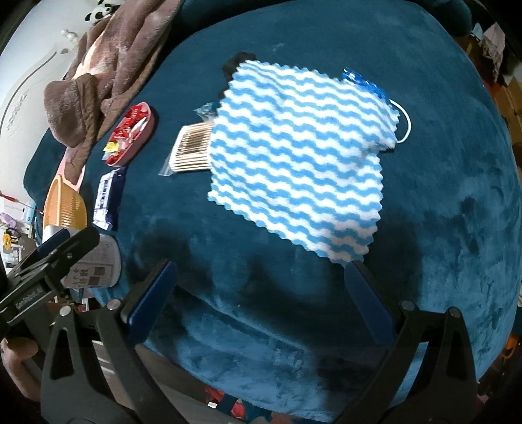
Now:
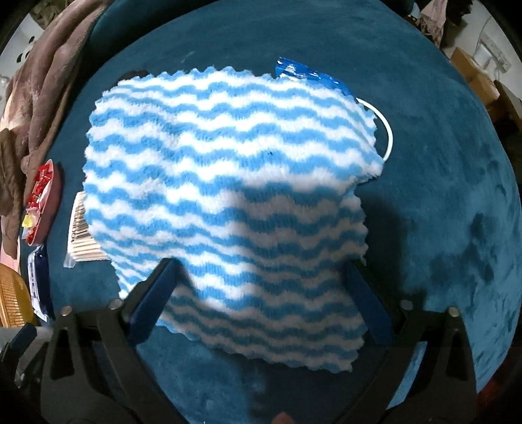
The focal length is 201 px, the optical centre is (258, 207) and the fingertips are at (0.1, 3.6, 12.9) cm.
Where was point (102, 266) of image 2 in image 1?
[196, 177]
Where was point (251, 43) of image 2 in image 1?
[326, 46]
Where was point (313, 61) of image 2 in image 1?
[370, 70]
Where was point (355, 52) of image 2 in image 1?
[401, 67]
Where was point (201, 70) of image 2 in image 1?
[299, 68]
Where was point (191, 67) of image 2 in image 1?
[292, 63]
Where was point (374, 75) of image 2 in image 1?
[410, 87]
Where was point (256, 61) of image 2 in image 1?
[331, 63]
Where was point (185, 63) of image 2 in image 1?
[277, 52]
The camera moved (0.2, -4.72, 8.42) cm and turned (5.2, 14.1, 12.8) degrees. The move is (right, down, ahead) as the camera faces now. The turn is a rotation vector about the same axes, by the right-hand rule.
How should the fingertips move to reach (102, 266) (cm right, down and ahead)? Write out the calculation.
In image 1: (196, 177)
Lens distortion: too large to triangulate
Depth by eye ≈ 13.8 cm
Right of the camera ≈ -14.4 cm
Down from the camera ≈ 5.5 cm
From the fingertips = (right, down, depth) − fingertips = (-14.4, 5.5, 13.8) − (0.1, 3.6, 12.9) = (-14.5, 1.9, 0.9) cm
Between the fingers? no
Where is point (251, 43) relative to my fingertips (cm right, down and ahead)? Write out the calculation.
In image 1: (326, 46)
Lens distortion: too large to triangulate
Depth by eye ≈ 17.8 cm
Right of the camera ≈ -0.8 cm
Down from the camera ≈ -19.4 cm
From the fingertips = (right, down, depth) − fingertips = (-0.8, -19.4, 17.8) − (0.1, 3.6, 12.9) = (-0.9, -23.0, 4.9) cm
Between the fingers? no
